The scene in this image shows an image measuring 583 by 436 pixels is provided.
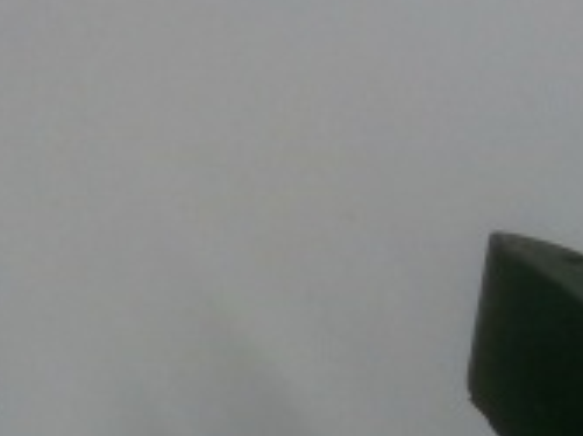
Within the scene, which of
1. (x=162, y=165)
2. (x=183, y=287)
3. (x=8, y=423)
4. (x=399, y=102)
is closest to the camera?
(x=8, y=423)

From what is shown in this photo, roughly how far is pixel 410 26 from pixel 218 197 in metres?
0.11

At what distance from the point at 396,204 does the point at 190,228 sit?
0.06 meters

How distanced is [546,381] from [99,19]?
0.760ft

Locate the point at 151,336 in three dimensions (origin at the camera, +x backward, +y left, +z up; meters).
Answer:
(-0.201, 0.038, -0.032)

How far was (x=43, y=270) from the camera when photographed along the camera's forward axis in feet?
0.69

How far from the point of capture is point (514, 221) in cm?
23.5

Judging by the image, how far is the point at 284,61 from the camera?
0.890 ft

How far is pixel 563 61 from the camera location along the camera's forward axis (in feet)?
0.92

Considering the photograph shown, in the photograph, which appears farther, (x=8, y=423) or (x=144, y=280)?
(x=144, y=280)

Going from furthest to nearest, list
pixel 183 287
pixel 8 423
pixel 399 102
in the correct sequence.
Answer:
pixel 399 102 → pixel 183 287 → pixel 8 423

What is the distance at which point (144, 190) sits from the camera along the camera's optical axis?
0.759ft

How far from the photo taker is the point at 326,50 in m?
0.28

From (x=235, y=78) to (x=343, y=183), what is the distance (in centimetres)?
5.7

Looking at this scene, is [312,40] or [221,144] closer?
[221,144]

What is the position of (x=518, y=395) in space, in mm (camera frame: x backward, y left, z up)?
(-97, -27, -22)

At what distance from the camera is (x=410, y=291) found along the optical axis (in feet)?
0.71

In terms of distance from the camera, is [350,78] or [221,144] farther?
[350,78]

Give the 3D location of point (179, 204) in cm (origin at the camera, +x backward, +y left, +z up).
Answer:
(-22.9, 3.4, 0.4)

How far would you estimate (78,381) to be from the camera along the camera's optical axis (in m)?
0.19

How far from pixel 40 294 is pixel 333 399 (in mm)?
85

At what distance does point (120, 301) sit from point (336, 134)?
0.299ft

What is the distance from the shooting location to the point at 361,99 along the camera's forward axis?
26.2cm
